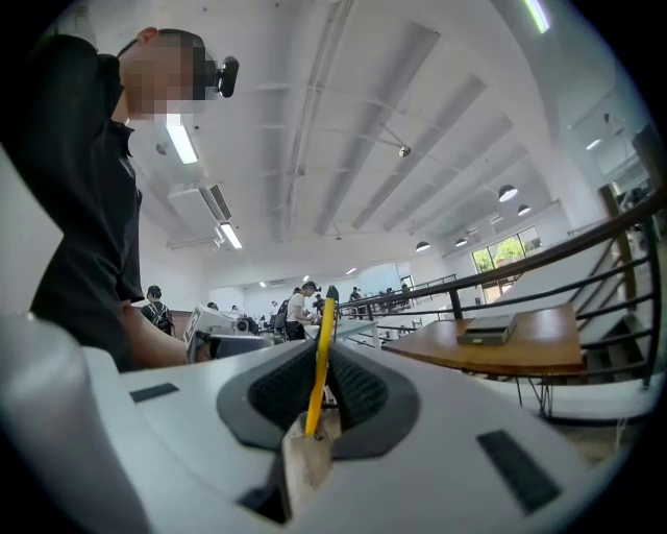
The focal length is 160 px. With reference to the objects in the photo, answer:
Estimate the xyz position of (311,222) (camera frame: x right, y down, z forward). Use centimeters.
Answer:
(-51.1, -141.8, 488.6)

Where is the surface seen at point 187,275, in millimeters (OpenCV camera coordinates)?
(-4123, 252, 3745)

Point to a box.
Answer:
[488,332]

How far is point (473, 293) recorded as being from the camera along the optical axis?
228.28 inches

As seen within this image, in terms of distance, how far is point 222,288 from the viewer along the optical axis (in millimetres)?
4865

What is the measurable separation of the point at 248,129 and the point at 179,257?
4.009m

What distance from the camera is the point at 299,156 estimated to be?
2300 mm

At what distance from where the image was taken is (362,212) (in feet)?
16.864

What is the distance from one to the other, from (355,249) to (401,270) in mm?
2249

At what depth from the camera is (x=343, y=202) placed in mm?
4334

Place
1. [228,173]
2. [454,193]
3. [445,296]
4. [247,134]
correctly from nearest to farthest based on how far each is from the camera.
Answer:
1. [247,134]
2. [228,173]
3. [454,193]
4. [445,296]

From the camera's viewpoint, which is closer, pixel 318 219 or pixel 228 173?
pixel 228 173

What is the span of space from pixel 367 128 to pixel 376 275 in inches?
190.14

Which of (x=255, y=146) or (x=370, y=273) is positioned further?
(x=370, y=273)

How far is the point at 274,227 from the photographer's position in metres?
4.505

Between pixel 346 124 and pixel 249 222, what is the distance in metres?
3.203

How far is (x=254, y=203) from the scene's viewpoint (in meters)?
3.303

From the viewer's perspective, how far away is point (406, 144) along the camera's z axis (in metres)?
2.682
